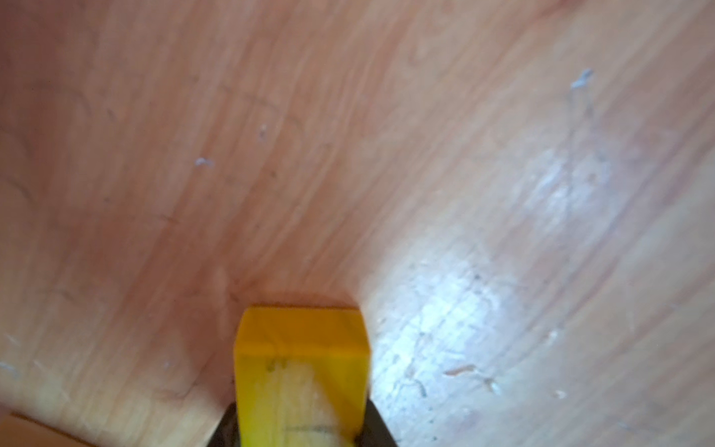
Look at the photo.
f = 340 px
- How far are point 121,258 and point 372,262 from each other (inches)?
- It comes to 2.4in.
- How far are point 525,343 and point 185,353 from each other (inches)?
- It comes to 3.5in.
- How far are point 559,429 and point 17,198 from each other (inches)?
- It comes to 5.9in.
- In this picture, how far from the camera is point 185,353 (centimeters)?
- Close to 8.6cm.
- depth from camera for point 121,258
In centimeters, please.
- That's 7.4cm.
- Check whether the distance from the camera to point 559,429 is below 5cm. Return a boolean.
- False
